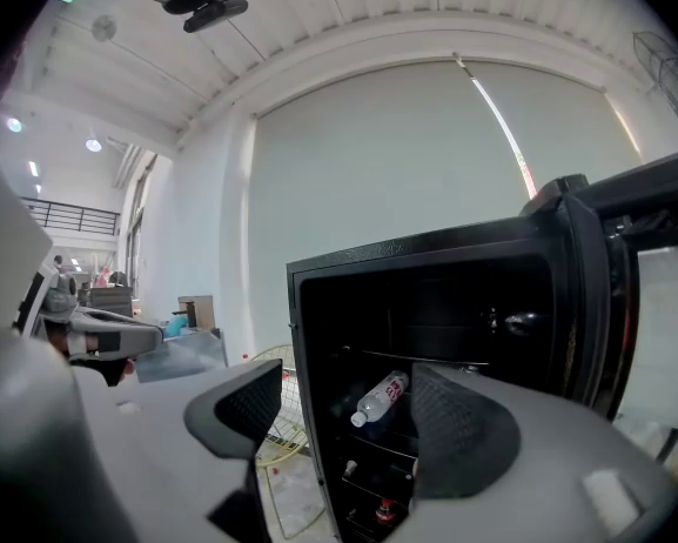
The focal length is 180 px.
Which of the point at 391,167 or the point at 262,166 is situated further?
the point at 262,166

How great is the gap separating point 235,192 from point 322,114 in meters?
0.752

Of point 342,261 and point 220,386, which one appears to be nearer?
point 220,386

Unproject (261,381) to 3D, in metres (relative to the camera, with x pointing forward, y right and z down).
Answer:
(0.066, -0.034, 0.048)

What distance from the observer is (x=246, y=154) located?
43.48 inches

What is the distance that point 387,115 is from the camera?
0.771 metres

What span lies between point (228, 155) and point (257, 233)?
59.7 cm

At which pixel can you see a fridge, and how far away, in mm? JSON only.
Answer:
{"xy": [418, 255], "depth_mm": 161}

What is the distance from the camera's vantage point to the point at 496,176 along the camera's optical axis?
58.9 cm

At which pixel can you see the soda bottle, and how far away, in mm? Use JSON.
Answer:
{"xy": [383, 399], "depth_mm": 348}

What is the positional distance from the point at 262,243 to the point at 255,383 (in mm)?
1105

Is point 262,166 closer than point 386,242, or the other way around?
point 386,242

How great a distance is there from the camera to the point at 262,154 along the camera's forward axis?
3.557ft

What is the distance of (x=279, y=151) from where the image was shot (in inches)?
40.37

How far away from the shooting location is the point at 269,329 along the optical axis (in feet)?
3.362

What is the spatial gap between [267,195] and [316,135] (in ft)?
1.566

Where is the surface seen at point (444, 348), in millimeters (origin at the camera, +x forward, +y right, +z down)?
(381, 265, 192)

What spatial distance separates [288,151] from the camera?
99.4 cm

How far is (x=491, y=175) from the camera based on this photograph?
598 millimetres
